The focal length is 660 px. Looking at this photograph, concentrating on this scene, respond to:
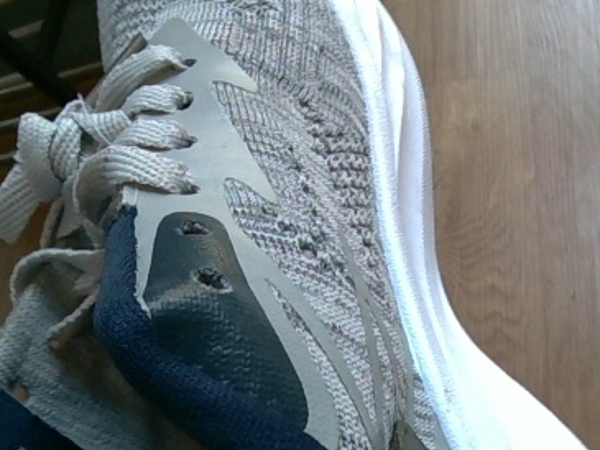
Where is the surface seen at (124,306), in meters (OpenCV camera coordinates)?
(-0.021, 0.010, 0.079)

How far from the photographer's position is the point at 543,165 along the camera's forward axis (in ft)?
1.891

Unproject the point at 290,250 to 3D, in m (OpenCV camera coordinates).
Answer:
(-0.001, 0.004, 0.101)

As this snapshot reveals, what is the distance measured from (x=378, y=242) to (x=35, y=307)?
2.53 inches

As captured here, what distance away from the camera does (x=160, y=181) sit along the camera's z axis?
102 mm

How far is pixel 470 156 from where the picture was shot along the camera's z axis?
0.609 metres

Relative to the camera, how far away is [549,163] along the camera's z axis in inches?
22.60

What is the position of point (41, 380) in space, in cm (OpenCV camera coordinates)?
(-4.1, 2.5, 10.3)

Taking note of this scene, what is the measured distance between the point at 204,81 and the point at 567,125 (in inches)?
20.56

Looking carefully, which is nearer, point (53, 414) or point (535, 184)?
point (53, 414)

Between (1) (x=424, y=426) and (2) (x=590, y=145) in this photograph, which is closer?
(1) (x=424, y=426)

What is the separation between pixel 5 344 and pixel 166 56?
2.53 inches

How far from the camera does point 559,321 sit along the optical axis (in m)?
0.512

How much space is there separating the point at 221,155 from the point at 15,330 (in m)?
0.044

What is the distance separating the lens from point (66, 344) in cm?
10.4

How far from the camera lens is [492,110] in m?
0.621

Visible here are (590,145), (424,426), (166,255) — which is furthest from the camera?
(590,145)

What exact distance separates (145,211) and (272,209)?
0.068 feet

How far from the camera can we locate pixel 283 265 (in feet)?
0.319

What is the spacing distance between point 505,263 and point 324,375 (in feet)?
1.632

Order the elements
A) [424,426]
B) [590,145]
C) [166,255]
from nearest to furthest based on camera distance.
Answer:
[166,255], [424,426], [590,145]

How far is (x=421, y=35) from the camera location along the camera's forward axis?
70.0cm

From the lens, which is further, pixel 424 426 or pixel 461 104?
pixel 461 104
